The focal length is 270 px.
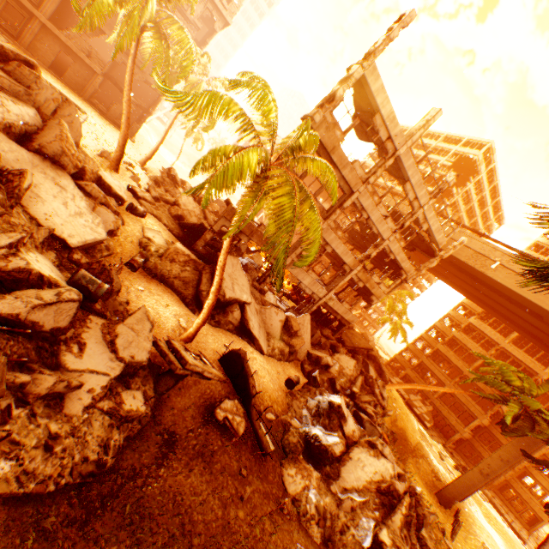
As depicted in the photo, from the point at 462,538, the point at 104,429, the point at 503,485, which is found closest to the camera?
the point at 104,429

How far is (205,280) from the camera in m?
13.1

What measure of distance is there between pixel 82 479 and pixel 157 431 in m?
1.95

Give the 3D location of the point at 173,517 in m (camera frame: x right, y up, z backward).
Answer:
(-2.15, -5.20, -5.87)

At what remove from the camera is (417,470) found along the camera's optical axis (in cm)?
2569

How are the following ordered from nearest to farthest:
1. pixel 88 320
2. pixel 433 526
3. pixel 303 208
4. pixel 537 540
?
pixel 88 320 → pixel 303 208 → pixel 433 526 → pixel 537 540

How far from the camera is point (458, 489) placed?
23.6m

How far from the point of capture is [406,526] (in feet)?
31.1

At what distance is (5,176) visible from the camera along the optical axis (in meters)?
7.32

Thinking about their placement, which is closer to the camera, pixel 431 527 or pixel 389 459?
pixel 389 459

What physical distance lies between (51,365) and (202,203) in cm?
490

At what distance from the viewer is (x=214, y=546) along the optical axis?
5973mm

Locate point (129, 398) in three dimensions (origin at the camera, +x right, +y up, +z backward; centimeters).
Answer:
(-354, -304, -673)

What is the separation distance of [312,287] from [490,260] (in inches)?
806

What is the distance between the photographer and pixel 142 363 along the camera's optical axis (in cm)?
700

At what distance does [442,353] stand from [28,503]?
47687 millimetres

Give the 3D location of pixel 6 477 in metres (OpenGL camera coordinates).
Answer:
(-4.24, -3.21, -4.34)

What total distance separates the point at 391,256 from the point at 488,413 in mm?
29980

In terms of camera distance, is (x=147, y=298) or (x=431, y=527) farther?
(x=431, y=527)

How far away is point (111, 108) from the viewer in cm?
2778

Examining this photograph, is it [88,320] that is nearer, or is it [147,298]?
[88,320]

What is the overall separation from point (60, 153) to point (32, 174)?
252cm

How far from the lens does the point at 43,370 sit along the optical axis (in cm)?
547
